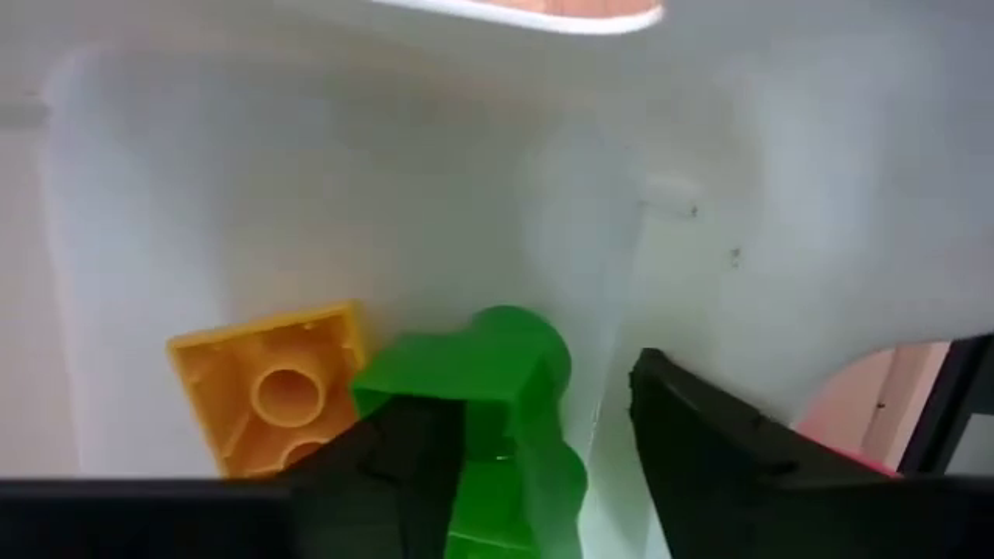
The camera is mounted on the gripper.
Prompt: If grasping right here misses the yellow-orange block at [274, 395], was the gripper too far to the left or right in the camera view?
Response: right

Prompt: Swiping on a touchscreen showing this image from the green block at [490, 406] straight over to the yellow-orange block at [274, 395], would the swipe go left or right?
Response: left

